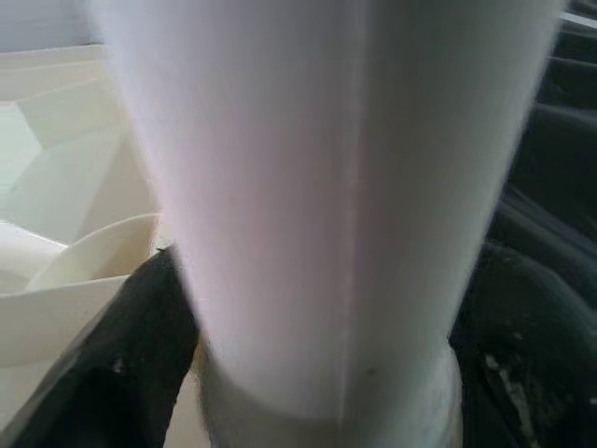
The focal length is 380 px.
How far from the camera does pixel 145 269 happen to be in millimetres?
71

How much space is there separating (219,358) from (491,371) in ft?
0.151

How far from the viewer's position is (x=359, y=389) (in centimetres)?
5.6

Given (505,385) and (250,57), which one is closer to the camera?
(250,57)

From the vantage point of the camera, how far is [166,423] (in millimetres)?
66

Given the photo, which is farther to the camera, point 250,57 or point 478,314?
point 478,314

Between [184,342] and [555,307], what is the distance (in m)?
0.064

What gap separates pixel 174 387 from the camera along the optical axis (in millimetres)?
69

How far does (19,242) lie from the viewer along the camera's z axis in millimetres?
209

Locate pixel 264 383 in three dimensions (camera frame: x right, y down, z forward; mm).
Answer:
(-5, 25, 58)

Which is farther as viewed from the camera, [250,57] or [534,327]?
[534,327]

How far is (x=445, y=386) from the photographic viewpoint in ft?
0.210

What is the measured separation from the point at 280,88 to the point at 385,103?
11 millimetres

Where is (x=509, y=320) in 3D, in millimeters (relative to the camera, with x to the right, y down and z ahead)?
(36, 18, 65)

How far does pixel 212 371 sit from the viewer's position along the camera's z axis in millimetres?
65

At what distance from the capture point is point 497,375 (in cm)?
6.4

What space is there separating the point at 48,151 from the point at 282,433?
1.063 ft

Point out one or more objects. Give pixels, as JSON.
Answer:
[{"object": "leg", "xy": [327, 186]}]
